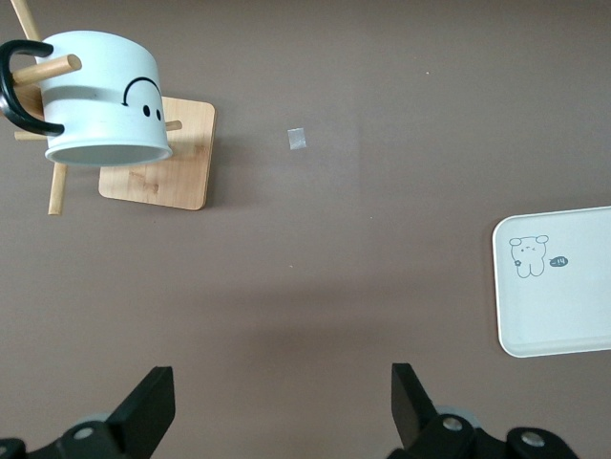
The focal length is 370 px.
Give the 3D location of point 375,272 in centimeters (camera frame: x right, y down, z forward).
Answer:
(10.2, 5.8, 56.3)

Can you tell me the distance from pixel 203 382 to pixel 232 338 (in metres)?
0.083

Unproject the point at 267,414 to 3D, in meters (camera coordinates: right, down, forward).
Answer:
(-0.064, 0.284, 0.578)

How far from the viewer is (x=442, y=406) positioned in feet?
1.884

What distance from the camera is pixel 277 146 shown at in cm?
55.4

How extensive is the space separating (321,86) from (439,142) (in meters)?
0.195

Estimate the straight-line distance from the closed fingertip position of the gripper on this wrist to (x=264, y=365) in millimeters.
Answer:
438

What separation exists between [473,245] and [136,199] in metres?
0.512

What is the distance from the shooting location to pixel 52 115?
0.271 m

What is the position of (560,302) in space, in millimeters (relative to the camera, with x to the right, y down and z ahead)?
(387, 106, 562)

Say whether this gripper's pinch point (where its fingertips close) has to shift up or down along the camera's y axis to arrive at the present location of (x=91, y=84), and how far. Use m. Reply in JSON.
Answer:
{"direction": "up", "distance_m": 0.171}

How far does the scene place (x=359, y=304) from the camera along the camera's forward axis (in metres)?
0.566

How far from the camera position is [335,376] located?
22.57 inches

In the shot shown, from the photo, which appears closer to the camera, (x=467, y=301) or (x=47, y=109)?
(x=47, y=109)

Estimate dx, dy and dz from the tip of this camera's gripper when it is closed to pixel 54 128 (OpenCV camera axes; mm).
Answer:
(-172, -138, 99)

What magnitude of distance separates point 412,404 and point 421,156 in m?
0.487

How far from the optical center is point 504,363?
569 mm

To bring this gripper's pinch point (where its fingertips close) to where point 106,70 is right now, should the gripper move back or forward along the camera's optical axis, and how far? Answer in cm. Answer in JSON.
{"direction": "forward", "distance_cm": 10.8}

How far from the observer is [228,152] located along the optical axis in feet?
1.823

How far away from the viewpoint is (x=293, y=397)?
1.890 feet

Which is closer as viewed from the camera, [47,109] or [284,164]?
[47,109]

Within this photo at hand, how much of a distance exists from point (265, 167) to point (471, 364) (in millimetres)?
437

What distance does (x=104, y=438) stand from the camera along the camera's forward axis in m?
0.101

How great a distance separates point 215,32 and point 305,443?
644 millimetres

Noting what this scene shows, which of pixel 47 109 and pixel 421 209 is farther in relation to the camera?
pixel 421 209
